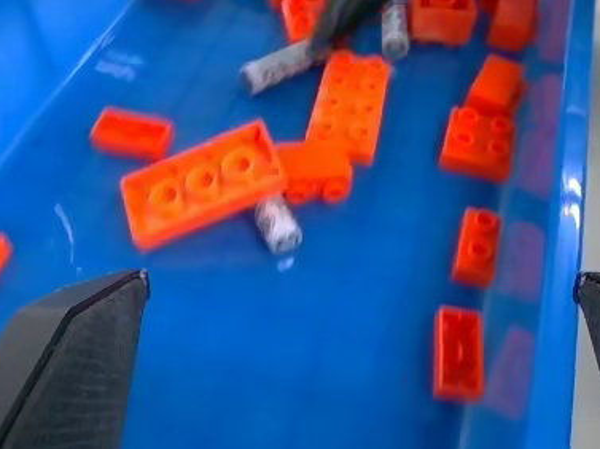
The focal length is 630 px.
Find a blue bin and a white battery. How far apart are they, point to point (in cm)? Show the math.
Blue bin: pixel (282, 397), depth ≈ 21.4 cm
White battery: pixel (279, 226), depth ≈ 23.8 cm
Difference in the image plane ≈ 5.9 cm
Depth difference = 23.8 - 21.4 = 2.4 cm
Straight-line distance = sqrt(difference in the image plane^2 + depth difference^2) = sqrt(5.9^2 + 2.4^2) = 6.4 cm
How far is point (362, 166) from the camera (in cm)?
27.1
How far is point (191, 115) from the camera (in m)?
0.284
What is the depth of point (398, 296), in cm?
23.7
